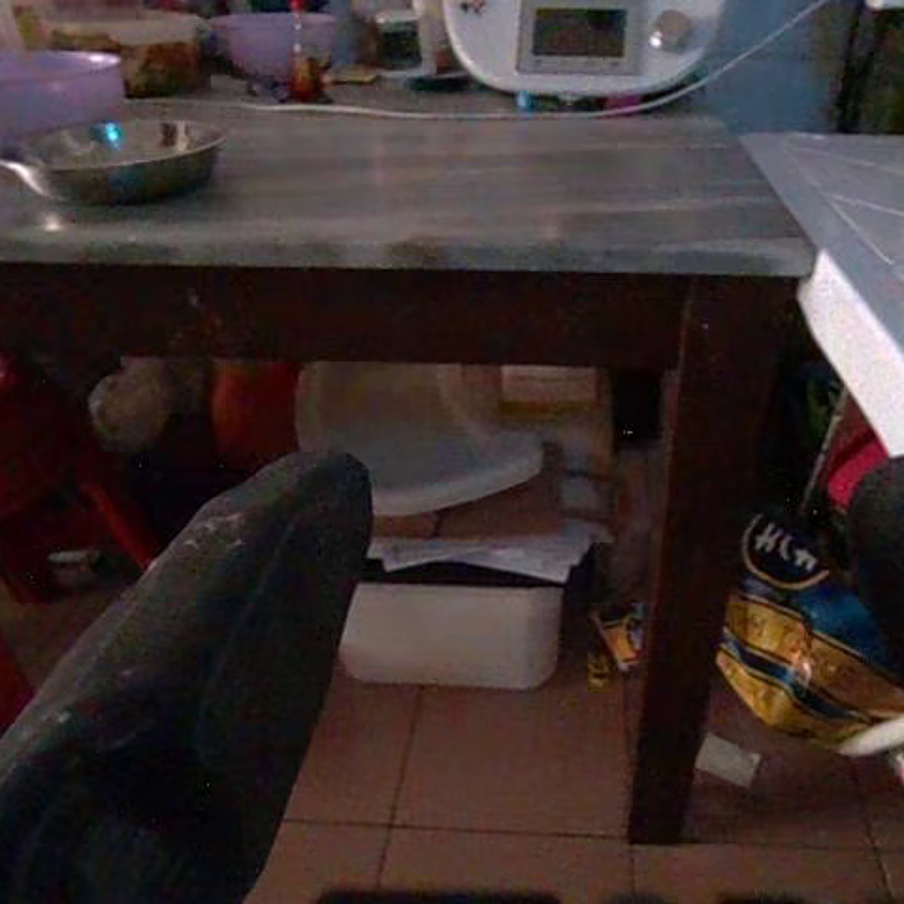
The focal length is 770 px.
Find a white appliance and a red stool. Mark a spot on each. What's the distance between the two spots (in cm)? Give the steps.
White appliance: at (567, 48), depth ≈ 74.0 cm
Red stool: at (23, 441), depth ≈ 77.9 cm
Offset across the image ≈ 67.3 cm
Depth offset = 77.9 - 74.0 = 3.9 cm
Total distance = √(offset across the image² + depth offset²) = √(67.3² + 3.9²) = 67.4 cm
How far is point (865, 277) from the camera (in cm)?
39.7
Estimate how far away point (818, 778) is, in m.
0.92
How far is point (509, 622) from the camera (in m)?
0.91
